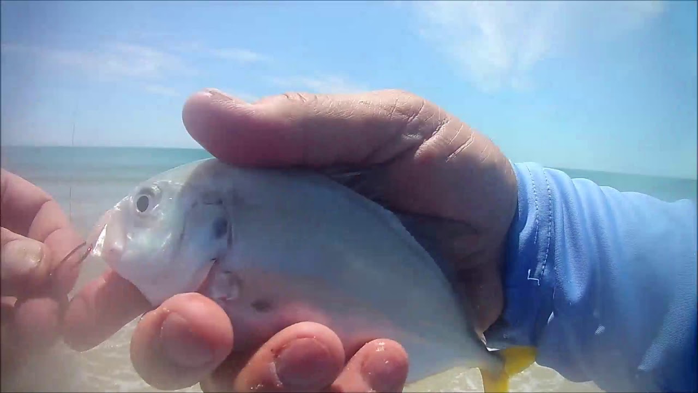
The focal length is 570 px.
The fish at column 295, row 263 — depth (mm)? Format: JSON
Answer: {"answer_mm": 203}
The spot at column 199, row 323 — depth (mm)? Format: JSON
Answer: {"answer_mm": 183}
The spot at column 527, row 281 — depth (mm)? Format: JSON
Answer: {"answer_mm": 271}
